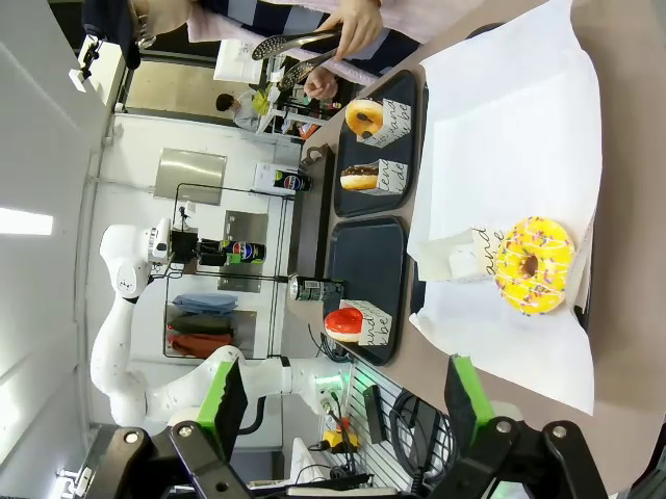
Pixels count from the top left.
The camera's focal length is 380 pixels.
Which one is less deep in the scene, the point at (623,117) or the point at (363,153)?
The point at (623,117)
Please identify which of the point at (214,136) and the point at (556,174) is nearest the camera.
The point at (556,174)
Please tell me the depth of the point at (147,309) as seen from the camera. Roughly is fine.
118 inches
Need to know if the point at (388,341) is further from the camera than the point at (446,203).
Yes
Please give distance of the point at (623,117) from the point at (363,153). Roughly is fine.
21 inches
